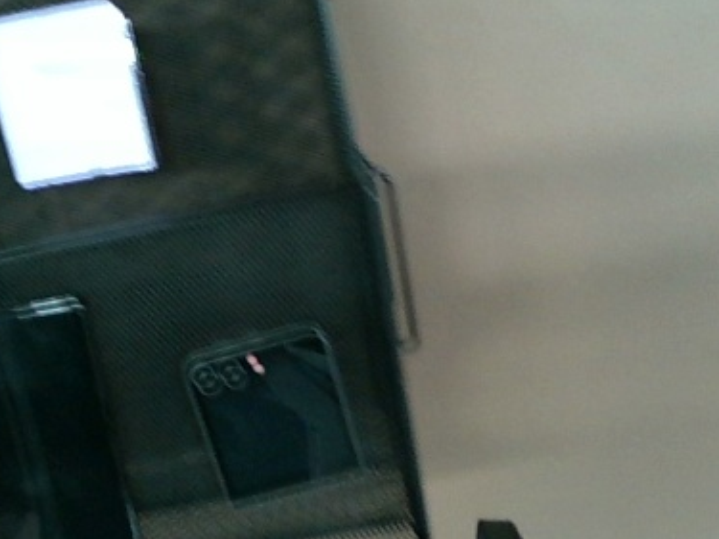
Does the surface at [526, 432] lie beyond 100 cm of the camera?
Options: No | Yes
No
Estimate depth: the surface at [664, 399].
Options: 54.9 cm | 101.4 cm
54.9 cm
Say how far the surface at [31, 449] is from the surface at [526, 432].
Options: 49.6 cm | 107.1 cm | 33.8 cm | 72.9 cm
33.8 cm
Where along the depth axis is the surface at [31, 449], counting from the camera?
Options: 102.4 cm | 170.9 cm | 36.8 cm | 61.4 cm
36.8 cm
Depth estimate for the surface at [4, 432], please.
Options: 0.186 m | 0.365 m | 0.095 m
0.365 m
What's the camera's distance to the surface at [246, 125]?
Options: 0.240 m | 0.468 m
0.468 m
